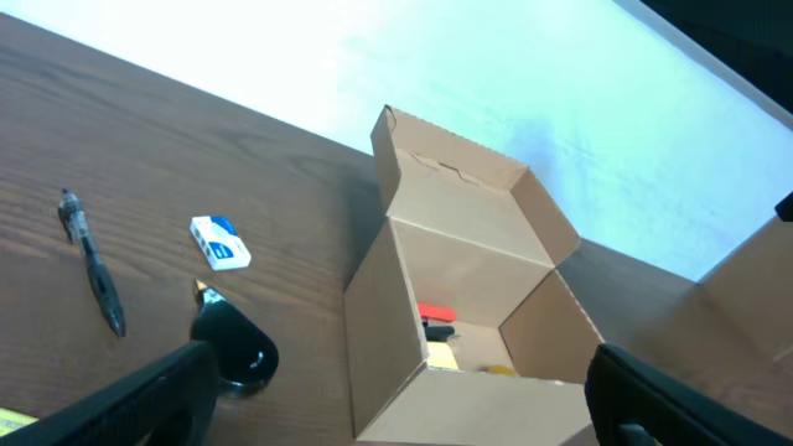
Query: Please estimate how far the pen lies ahead of the gripper tips along its pointing axis. (Unit: centimetres) Just the number.
Result: 15.8
Query: In gripper-forward terms, how far away is the eraser from the tips in centimetres? Just the number.
Result: 22.0
Query: Are the gripper fingertips closer than 9 centimetres to the container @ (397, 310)? Write 1 for yes and 0 for no.
Result: 0
